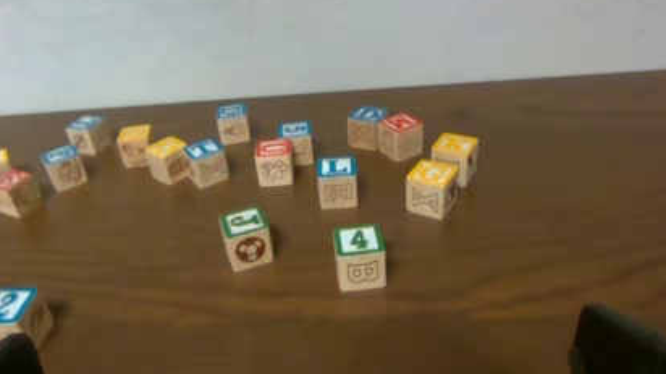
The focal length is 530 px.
Question: Which word wrongly describes where the block @ (243, 225) is relative to the cube @ (434, 175), right or left?
Answer: right

Question: If the cube @ (434, 175) is dragged toward the block @ (243, 225), which side of the cube @ (434, 175) trails, left or right?
Answer: right

